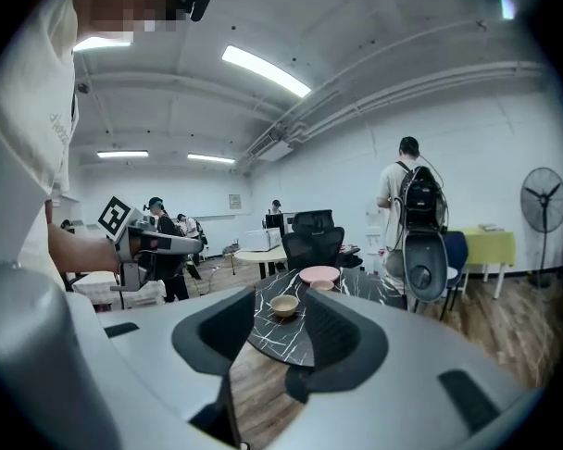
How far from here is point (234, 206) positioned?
501.1 centimetres

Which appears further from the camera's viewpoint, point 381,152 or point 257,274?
point 257,274

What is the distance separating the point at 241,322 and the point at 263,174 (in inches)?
194.90

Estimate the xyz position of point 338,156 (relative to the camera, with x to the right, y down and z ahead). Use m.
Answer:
(1.159, -1.392, 2.565)

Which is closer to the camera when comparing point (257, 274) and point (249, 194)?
point (257, 274)

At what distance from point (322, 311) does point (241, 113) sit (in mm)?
3534

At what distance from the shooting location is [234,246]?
487.5 centimetres

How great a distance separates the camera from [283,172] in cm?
387.8

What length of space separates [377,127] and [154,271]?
3.122m

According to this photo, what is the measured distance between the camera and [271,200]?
440.5 centimetres

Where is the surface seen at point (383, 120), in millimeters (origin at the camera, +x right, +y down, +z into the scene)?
(1776, -1780, 1766)

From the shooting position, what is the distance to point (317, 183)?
3.044 metres

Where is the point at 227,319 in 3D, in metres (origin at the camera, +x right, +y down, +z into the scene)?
(-0.030, 0.053, 0.067)

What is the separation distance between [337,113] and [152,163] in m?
4.920

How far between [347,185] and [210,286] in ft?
10.586

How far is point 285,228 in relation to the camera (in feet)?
8.839

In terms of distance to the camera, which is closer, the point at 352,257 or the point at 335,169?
the point at 352,257

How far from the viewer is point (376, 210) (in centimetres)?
200.7

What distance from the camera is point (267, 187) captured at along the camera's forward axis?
4.550m

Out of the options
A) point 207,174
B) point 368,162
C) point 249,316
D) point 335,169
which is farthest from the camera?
point 207,174

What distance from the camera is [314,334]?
0.084 metres

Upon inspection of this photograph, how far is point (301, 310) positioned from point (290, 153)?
3.851 metres

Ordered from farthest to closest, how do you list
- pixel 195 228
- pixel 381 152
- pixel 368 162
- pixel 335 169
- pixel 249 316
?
pixel 195 228 > pixel 335 169 > pixel 368 162 > pixel 381 152 > pixel 249 316
